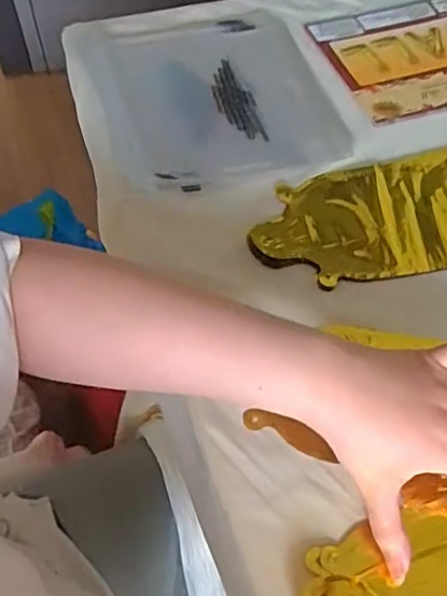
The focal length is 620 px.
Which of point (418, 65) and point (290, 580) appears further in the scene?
point (418, 65)

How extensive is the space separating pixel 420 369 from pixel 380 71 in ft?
1.270

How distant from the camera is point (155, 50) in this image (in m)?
0.658

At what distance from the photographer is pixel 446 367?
385mm

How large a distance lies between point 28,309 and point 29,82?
162.4 cm

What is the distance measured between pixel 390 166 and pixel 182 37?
269 mm

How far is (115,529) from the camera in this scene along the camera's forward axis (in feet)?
2.046

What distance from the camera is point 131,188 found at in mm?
527

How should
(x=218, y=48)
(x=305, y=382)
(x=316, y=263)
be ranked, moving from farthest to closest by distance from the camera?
(x=218, y=48), (x=316, y=263), (x=305, y=382)

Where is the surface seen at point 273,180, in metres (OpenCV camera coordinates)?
(0.044, -0.104, 0.549)

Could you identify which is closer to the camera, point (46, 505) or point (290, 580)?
point (290, 580)

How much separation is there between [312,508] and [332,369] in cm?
10.3

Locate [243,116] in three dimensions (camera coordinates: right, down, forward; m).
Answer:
(0.020, -0.173, 0.595)

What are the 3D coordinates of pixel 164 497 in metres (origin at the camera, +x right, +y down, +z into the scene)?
(-0.062, 0.209, 0.639)

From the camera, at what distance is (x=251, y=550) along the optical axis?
1.265ft

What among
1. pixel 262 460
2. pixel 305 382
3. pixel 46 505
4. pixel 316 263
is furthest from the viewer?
pixel 46 505

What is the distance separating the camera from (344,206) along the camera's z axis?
534 millimetres

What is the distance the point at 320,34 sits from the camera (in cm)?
67.5

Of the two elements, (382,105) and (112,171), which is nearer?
(112,171)

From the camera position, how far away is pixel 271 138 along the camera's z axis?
1.889 ft

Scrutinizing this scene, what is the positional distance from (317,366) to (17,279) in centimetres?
18.6

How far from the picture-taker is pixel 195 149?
564mm

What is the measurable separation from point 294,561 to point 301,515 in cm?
2.8
